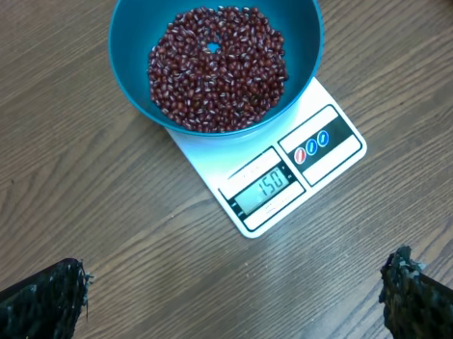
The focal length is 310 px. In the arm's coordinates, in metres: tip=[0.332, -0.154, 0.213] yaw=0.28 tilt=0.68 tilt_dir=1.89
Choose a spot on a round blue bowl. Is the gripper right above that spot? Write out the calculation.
Round blue bowl: at (145, 11)
Where the gripper would land: (242, 249)
Offset right in the image ≈ -0.085 m
Offset up in the image ≈ 0.203 m
Image right, in the arm's axes = (cos(yaw), sin(yaw)) = (cos(0.28), sin(0.28)) = (0.961, 0.276)
Image up, in the arm's axes = (-sin(yaw), cos(yaw)) = (-0.276, 0.961)
Move = offset right × image right + offset up × image up = -0.085 × (0.961, 0.276) + 0.203 × (-0.276, 0.961) = (-0.138, 0.172) m
New position = tip + move = (0.332, -0.154) + (-0.138, 0.172) = (0.194, 0.018) m
Length of the move = √((-0.138)² + 0.172²) = 0.221 m
Lined up (within 0.02 m)? 0.221 ≥ 0.02, so no
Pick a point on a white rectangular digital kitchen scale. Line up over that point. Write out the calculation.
White rectangular digital kitchen scale: at (265, 169)
Where the gripper would land: (242, 249)
Offset right in the image ≈ 0.022 m
Offset up in the image ≈ 0.076 m
Image right, in the arm's axes = (cos(yaw), sin(yaw)) = (cos(0.28), sin(0.28)) = (0.961, 0.276)
Image up, in the arm's axes = (-sin(yaw), cos(yaw)) = (-0.276, 0.961)
Move = offset right × image right + offset up × image up = 0.022 × (0.961, 0.276) + 0.076 × (-0.276, 0.961) = (0.000, 0.079) m
New position = tip + move = (0.332, -0.154) + (0.000, 0.079) = (0.332, -0.075) m
Length of the move = √(0.000² + 0.079²) = 0.079 m
Already lined up (within 0.02 m)? 0.079 ≥ 0.02, so no
